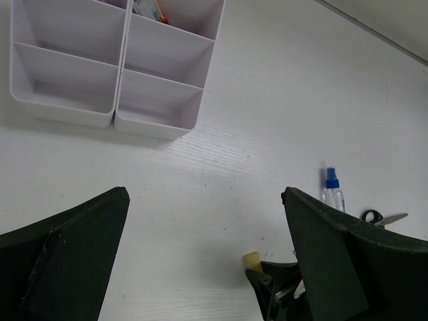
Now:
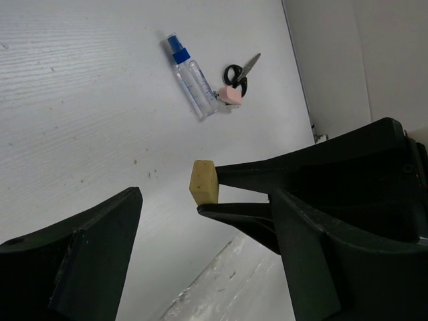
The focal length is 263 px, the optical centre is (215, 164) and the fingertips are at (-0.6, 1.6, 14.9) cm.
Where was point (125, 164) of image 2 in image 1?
[255, 236]
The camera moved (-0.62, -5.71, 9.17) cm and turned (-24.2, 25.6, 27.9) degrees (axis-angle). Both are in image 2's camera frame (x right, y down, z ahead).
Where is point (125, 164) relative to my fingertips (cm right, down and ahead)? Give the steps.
In image 1: (255, 236)
Lens distortion: small
Without the rotation = (255, 236) rotated by (24.2, -25.6, -27.9) degrees = (140, 128)
Disparity in y = 128 - 164 = -36 px
Pixels from centre = 128 - 164 = -36 px
Depth = (focal length * move down - pixels from centre * move ahead) / disparity = (263 * (-5.71) - (-36) * 9.17) / (-36) = (-1501.73 - (-330.12)) / (-36) = -1171.61 / (-36) = 32.5 cm
Right of the camera ~ -11.3 cm
Down from the camera ~ 0.0 cm
Offset = (right, down, depth) - fingertips = (-11.3, 0.0, 32.5) - (-0.6, 1.6, 14.9) = (-10.7, -1.6, 17.6) cm
Is that point where the fingertips would close? no
